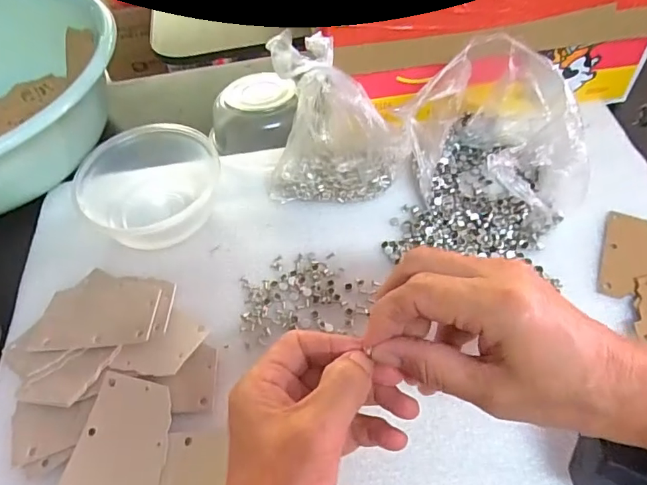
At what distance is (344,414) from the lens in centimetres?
22.2

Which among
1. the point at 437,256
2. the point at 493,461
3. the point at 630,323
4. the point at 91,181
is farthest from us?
the point at 91,181

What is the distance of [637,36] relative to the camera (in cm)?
42.4

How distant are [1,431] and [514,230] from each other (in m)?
0.379

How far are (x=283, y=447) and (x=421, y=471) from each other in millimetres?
111

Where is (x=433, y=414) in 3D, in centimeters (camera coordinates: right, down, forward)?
(6.7, 10.5, 30.0)

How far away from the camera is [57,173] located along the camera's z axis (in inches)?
17.53

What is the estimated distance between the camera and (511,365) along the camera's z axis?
21.6 centimetres

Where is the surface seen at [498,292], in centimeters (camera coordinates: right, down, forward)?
(7.7, 2.2, 21.6)

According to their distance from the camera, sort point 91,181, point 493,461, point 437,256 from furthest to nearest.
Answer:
1. point 91,181
2. point 493,461
3. point 437,256

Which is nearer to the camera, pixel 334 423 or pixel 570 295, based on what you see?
pixel 334 423

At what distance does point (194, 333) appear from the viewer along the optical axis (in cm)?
33.2

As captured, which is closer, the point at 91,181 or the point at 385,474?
the point at 385,474

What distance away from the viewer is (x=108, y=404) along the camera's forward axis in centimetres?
30.3

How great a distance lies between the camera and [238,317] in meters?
0.347

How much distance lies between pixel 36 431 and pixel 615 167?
1.547 ft

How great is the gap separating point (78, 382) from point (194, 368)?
0.238 feet

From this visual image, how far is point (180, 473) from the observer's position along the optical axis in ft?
0.941

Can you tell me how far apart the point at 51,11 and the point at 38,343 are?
50.0cm

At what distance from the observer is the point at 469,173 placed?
16.45 inches

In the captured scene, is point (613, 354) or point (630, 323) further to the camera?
point (630, 323)

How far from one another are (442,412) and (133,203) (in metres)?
0.292

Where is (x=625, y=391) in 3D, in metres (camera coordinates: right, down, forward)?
(0.128, 0.063, 0.210)
